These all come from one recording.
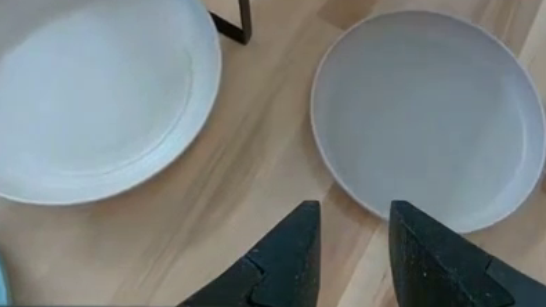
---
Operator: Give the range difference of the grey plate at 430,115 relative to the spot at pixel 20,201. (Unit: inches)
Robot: 2.0 inches.
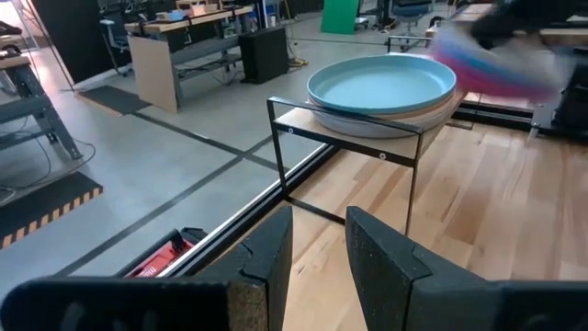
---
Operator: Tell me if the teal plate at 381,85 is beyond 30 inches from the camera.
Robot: No.
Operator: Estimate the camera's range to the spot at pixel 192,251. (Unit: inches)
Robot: 16.0 inches.
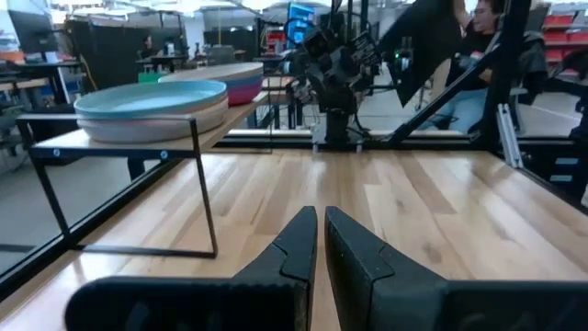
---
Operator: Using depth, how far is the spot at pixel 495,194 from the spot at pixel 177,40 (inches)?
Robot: 152.7 inches.
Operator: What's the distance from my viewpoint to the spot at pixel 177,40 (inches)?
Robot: 140.4 inches.
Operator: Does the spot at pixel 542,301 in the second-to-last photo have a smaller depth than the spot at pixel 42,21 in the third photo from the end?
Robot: Yes.
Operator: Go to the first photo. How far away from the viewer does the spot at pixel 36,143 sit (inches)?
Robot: 13.3 inches.
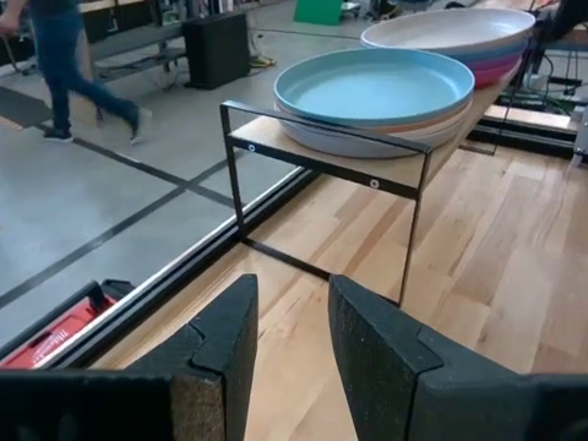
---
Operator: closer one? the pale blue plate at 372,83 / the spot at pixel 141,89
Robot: The pale blue plate at 372,83.
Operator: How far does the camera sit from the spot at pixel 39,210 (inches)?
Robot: 84.4 inches.
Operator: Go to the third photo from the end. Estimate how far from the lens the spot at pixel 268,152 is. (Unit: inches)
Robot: 93.1 inches.
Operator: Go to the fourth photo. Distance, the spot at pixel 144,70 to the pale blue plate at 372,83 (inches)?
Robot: 147.5 inches.
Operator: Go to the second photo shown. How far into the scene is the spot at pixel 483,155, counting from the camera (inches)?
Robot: 22.0 inches.
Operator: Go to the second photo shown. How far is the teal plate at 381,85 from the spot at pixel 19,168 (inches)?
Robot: 125.3 inches.
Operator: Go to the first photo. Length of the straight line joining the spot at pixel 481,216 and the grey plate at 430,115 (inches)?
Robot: 3.5 inches.
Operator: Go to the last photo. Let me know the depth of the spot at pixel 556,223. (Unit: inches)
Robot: 20.3 inches.
